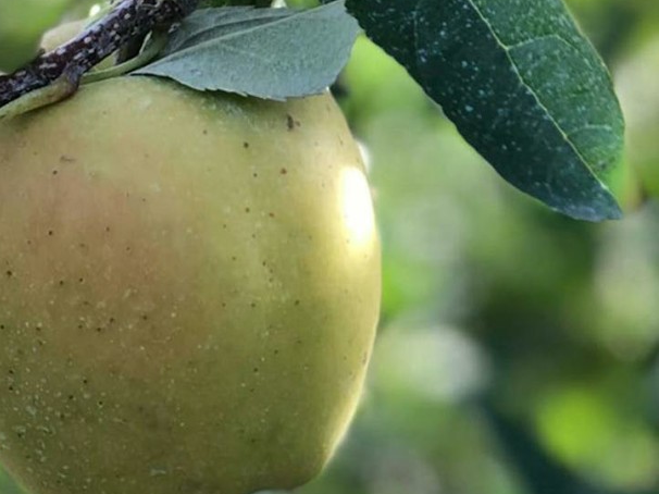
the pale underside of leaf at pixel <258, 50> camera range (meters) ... 0.370
